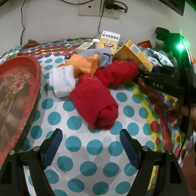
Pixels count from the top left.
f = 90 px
Measured from the camera, pixel (70, 62) is seventeen centimetres away.
Measured from the camera, the desk at (77, 143) is twelve centimetres away.
Measured from the camera, pixel (42, 126) is thirteen centimetres away.
